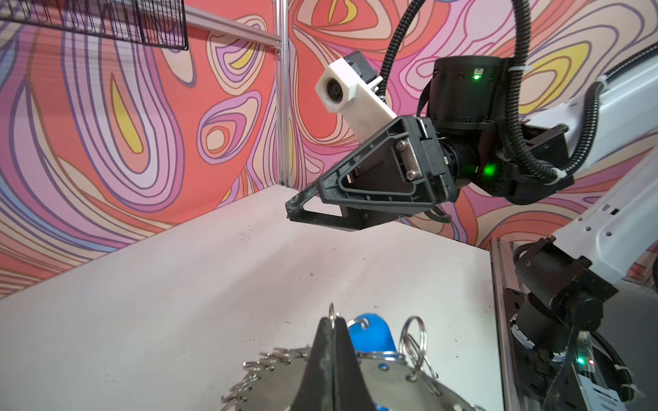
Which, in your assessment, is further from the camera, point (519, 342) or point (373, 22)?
point (373, 22)

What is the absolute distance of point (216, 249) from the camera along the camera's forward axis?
0.517 metres

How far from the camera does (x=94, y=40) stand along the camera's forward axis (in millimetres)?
427

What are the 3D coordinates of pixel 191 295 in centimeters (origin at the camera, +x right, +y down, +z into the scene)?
(-24.4, 15.2, 40.2)

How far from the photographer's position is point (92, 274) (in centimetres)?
43.1

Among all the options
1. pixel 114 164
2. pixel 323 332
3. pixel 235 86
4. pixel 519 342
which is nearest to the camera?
pixel 323 332

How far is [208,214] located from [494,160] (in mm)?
670

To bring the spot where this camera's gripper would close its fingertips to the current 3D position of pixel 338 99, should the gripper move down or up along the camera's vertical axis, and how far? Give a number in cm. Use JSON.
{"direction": "up", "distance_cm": 13.8}

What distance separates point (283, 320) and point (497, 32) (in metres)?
0.689

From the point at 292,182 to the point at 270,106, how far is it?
28.2 centimetres

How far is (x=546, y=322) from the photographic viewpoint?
31.9 cm

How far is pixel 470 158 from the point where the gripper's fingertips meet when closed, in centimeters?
22.7

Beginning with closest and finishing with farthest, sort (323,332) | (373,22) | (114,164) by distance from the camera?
(323,332), (114,164), (373,22)

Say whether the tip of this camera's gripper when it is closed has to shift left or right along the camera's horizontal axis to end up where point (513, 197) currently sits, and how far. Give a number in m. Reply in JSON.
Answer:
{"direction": "right", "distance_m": 0.181}

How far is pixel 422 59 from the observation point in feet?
1.906

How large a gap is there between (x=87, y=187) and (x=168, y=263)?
21.5cm

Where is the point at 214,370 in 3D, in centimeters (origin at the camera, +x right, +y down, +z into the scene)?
(-15.1, 20.5, 29.8)

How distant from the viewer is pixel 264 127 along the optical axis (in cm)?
81.0

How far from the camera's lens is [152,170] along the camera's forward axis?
0.553 metres

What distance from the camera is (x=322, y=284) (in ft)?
1.446

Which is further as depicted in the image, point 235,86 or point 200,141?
point 235,86

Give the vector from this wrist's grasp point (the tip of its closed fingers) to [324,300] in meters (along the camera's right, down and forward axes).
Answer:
(-0.011, 0.113, 0.316)

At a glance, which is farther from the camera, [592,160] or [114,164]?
[114,164]

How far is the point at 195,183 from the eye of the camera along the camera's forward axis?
2.127ft

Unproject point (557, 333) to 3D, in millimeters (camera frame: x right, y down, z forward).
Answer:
(310, 169, 315)

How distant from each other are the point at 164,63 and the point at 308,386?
68.9 centimetres

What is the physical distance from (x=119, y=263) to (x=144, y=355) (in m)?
0.241
